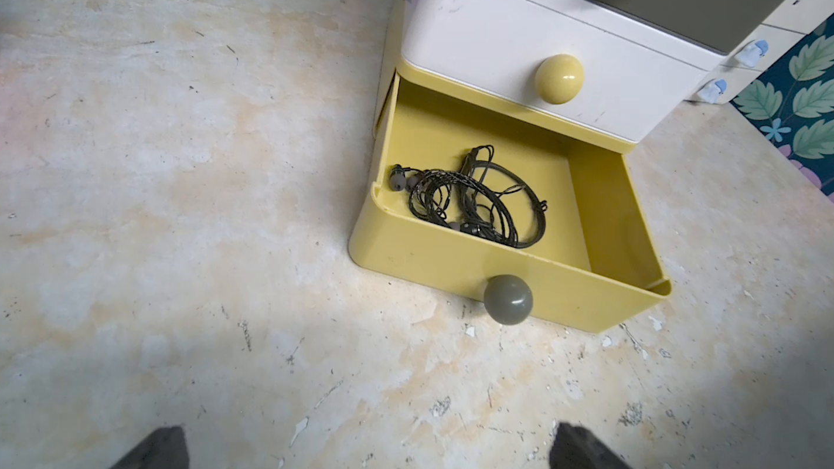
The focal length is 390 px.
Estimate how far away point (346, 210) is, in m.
0.286
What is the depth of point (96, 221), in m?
0.229
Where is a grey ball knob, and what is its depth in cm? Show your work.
Pixel: (507, 298)
Edge pixels: (483, 300), (532, 300)
Size in pixels = 532 - 483 = 49 px
True size: about 2.8 cm
Depth = focal length * true size / size in pixels = 390 * 2.8 / 49 = 22.3 cm
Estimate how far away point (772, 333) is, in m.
0.348
